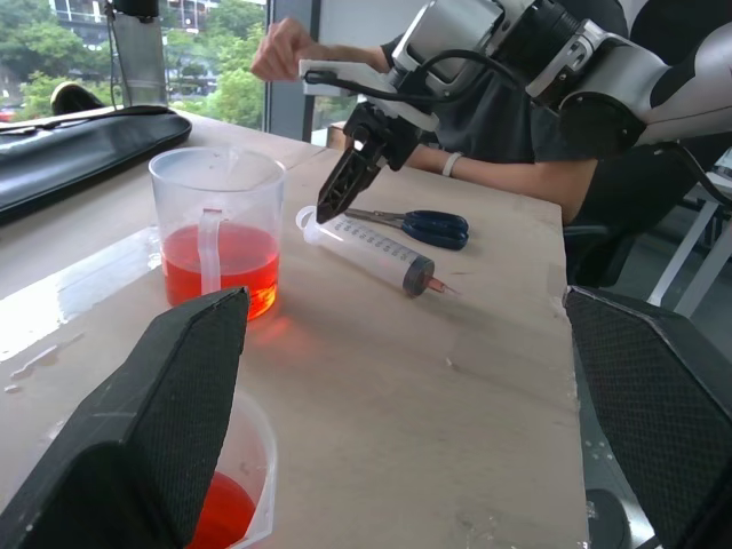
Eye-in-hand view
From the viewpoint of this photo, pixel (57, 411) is 236 mm away.
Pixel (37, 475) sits 54 mm from the camera.
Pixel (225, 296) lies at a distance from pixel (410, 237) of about 410 mm.
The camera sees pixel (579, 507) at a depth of 240 mm.
